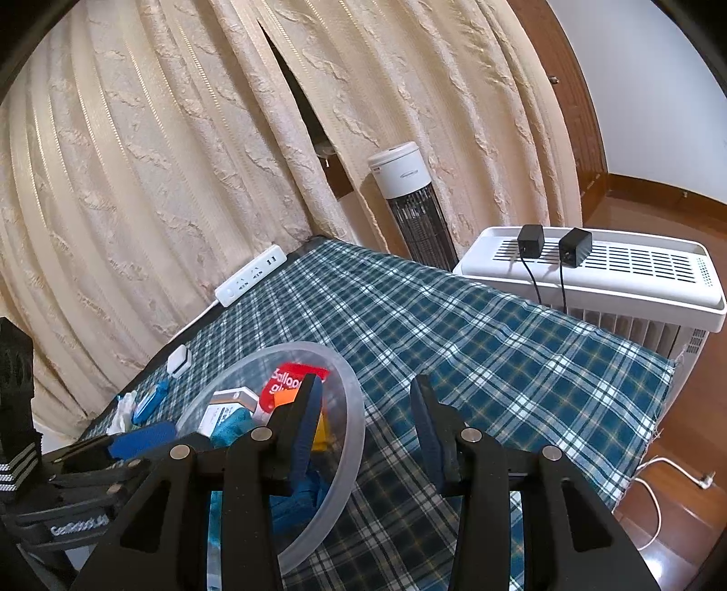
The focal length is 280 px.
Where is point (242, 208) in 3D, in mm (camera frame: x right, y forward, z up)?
(-266, 547, 218)

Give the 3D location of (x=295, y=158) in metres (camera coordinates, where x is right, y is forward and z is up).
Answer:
(-0.143, 0.511, 0.311)

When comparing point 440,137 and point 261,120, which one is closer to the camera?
point 261,120

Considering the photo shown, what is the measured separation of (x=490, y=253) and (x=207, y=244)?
61.5cm

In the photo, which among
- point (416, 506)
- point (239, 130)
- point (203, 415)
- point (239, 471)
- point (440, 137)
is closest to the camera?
point (239, 471)

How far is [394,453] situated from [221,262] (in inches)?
23.22

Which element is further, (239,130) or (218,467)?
(239,130)

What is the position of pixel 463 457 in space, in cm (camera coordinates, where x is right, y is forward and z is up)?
(2.8, 6.6, -4.1)

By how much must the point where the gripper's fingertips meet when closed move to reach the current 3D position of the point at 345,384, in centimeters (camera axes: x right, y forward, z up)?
(-1.4, 5.7, -1.5)

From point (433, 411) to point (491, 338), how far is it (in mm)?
135

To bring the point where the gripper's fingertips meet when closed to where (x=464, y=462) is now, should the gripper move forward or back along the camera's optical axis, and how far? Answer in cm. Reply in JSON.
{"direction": "back", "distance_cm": 6.5}

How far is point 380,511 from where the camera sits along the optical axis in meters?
0.132

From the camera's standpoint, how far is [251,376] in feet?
0.891

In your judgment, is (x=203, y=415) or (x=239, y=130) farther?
(x=239, y=130)

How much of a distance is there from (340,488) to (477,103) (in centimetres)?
93.0

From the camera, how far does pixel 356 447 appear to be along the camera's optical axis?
0.467ft

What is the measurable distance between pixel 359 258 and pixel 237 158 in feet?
1.246

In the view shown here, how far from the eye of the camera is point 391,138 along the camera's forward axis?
598mm

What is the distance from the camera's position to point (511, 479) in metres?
0.058

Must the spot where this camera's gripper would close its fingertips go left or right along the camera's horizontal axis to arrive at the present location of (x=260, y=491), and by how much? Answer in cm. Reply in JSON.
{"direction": "left", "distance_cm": 2.7}

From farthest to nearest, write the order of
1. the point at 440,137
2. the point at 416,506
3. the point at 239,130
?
the point at 440,137 > the point at 239,130 > the point at 416,506

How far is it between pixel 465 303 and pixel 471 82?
806 mm

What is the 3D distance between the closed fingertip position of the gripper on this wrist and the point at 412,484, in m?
0.073

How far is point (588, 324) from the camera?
0.155 metres

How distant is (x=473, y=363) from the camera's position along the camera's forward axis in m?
0.188

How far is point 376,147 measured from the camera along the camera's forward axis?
625 mm

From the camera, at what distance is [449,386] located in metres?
0.182
